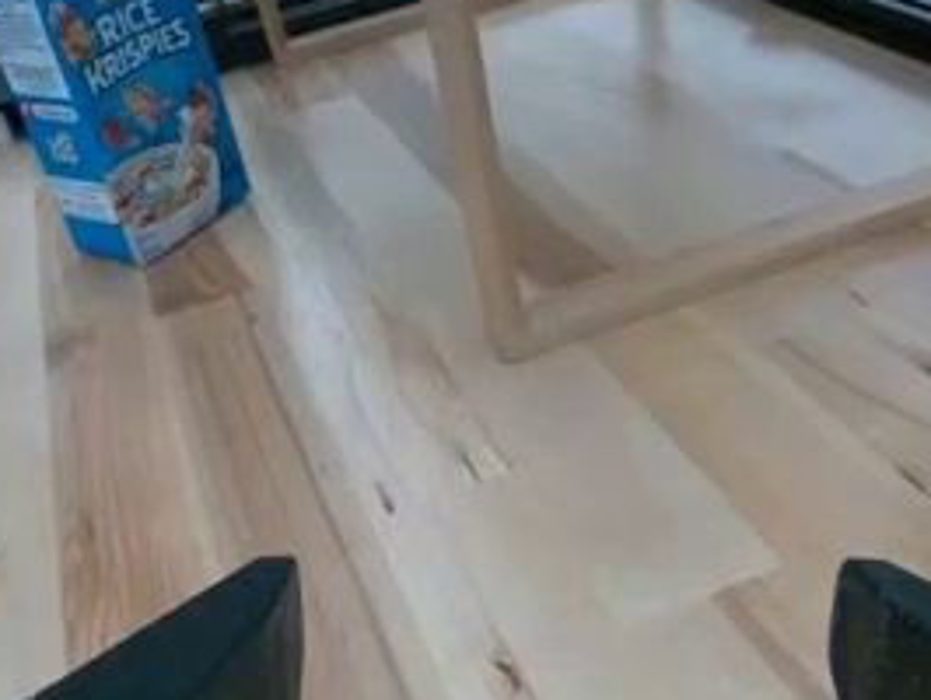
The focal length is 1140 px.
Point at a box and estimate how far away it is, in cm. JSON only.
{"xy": [85, 5], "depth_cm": 43.5}
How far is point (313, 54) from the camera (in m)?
0.693
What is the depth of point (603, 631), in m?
0.274
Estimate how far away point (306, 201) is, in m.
0.516
